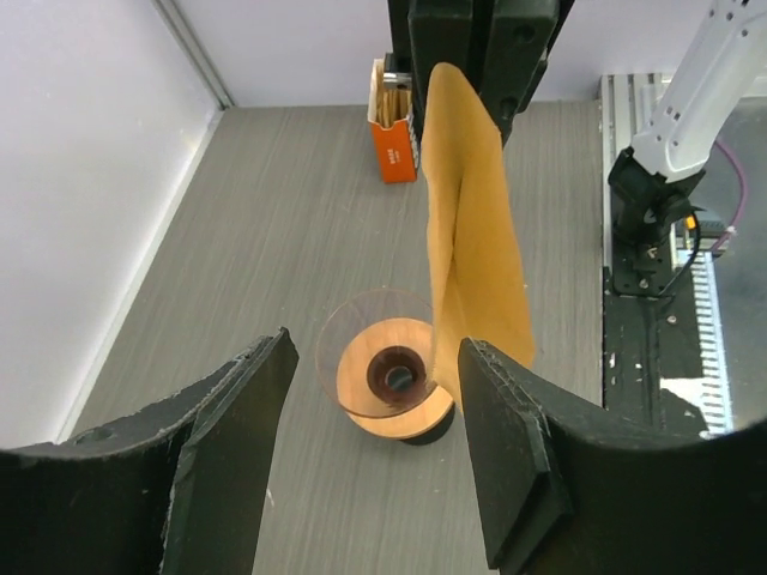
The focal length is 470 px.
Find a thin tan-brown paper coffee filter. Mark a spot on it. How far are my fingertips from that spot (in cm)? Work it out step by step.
Where the fingertips would meet: at (373, 347), depth ≈ 14.9 cm
Thin tan-brown paper coffee filter: at (475, 260), depth ≈ 16.7 cm
Forward = object depth − fingertip depth = 16.7 − 14.9 = 1.8 cm
Right of the fingertips ≈ 3.5 cm
Down from the fingertips ≈ -2.9 cm
Straight-line distance = √(forward² + right² + down²) = √(1.8² + 3.5² + (-2.9)²) = 4.9 cm
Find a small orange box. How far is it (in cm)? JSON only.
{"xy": [396, 143], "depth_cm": 68.2}
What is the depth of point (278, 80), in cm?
91.1
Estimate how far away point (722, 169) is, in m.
0.651
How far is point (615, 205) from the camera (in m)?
0.647
